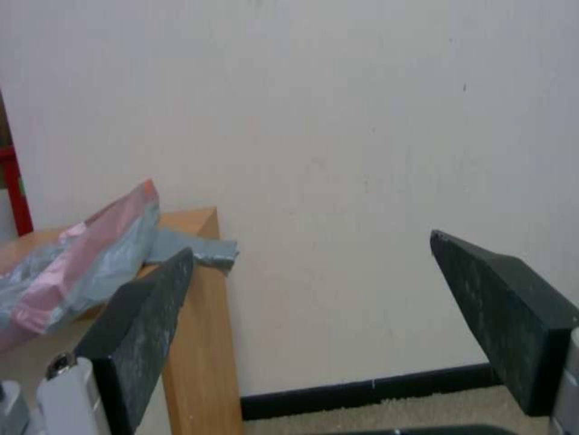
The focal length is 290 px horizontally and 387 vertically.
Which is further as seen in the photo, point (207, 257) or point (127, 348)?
point (207, 257)

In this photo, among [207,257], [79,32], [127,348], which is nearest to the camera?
[127,348]

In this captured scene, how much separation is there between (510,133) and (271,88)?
0.56 m

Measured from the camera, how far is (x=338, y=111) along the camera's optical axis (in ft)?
2.11

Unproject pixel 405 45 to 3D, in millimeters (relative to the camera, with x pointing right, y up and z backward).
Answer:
(247, 278, -625)

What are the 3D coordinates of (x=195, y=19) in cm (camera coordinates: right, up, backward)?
(-19.3, 30.3, -59.0)

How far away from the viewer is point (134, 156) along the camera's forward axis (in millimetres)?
636

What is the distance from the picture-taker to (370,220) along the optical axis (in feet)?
2.29

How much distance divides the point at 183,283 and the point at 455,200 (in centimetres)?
73.4

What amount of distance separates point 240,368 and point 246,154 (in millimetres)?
414

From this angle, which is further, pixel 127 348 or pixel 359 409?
pixel 359 409

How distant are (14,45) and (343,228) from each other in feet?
2.44

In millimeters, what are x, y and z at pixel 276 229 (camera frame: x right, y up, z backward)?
(-33, -20, -689)

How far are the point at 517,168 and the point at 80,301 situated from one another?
2.858 ft

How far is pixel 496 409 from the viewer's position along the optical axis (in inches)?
29.54

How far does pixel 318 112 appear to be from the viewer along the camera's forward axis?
64.1 centimetres

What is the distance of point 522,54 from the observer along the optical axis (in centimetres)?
64.2

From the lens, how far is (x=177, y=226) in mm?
557

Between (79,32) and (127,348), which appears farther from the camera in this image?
(79,32)

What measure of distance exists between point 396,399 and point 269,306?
1.363 feet

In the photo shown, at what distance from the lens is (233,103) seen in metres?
0.63

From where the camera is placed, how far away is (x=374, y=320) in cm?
75.6

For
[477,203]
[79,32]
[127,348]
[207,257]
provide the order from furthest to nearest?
[477,203] → [79,32] → [207,257] → [127,348]
